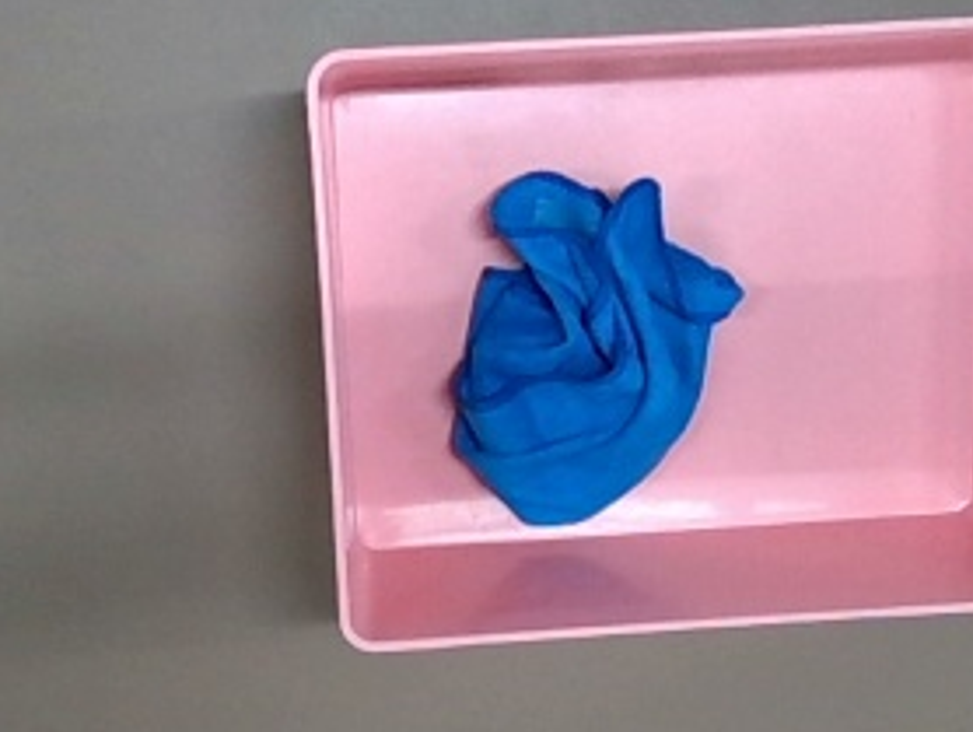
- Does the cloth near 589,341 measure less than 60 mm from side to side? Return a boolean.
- False
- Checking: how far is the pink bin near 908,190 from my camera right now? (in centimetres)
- 62.0 cm.
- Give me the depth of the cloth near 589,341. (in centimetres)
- 59.9 cm.
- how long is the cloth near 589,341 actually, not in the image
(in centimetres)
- 15.7 cm.
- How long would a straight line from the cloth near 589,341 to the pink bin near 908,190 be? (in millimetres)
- 167 mm.
